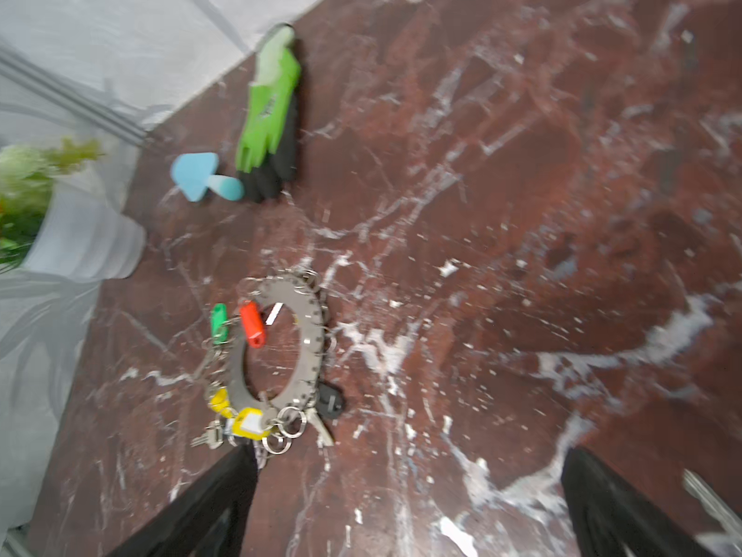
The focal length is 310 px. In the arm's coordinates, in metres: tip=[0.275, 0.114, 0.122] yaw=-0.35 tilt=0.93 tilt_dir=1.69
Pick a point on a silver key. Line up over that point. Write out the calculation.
Silver key: pixel (312, 416)
Spot straight below the gripper: (500, 426)
Gap right in the picture ~ -0.152 m
Gap up in the picture ~ 0.002 m
Picture right, in the arm's axes = (cos(yaw), sin(yaw)) = (cos(-0.35), sin(-0.35)) = (0.939, -0.343)
Picture up, in the arm's axes = (-sin(yaw), cos(yaw)) = (0.343, 0.939)
Move = gap right * picture right + gap up * picture up = -0.152 * (0.939, -0.343) + 0.002 * (0.343, 0.939) = (-0.142, 0.054) m
Target = tip + move = (0.275, 0.114) + (-0.142, 0.054) = (0.133, 0.168) m
Distance to move = sqrt((-0.142)**2 + 0.054**2) = 0.152 m
Lined up already (within 0.02 m)? 0.152 >= 0.02, so no
